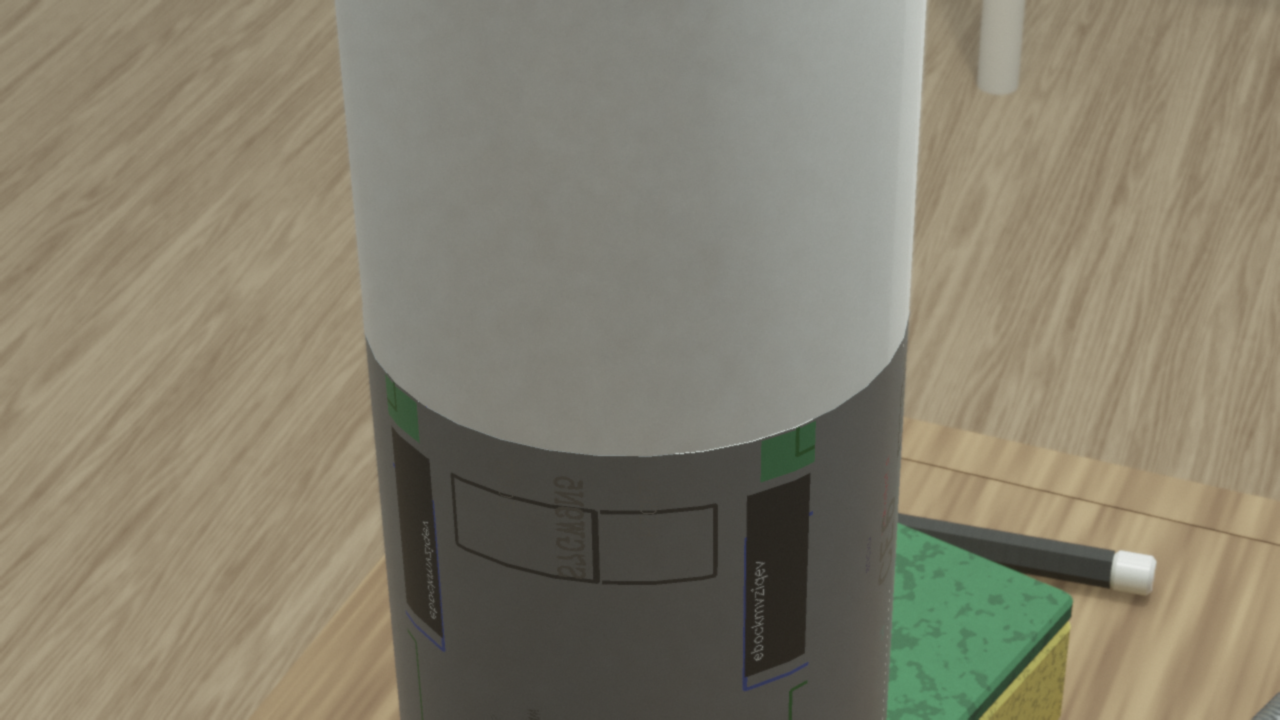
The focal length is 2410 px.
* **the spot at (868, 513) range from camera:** 38 cm
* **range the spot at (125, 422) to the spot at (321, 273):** 18 cm
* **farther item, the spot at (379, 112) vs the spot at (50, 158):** the spot at (50, 158)
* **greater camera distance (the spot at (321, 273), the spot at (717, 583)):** the spot at (321, 273)
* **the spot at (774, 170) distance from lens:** 33 cm
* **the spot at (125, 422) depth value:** 134 cm
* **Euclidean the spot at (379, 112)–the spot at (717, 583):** 9 cm
